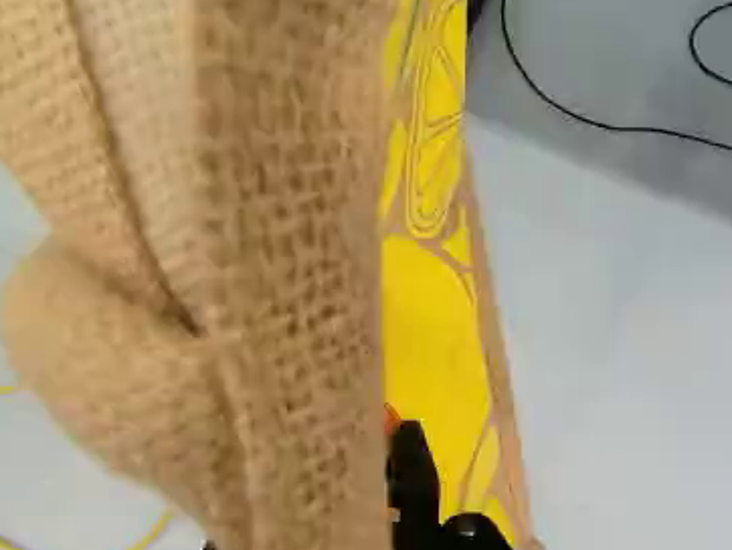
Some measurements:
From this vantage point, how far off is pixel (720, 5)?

Pixel (720, 5) sits about 96.1 cm away.

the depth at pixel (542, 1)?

Somewhere near 97.9 cm.

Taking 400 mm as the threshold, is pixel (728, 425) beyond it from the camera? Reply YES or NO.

YES

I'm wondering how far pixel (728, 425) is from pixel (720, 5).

It comes to 77.4 cm.

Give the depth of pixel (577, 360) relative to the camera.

Maybe 86.6 cm.

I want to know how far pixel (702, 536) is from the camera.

About 80.6 cm from the camera.

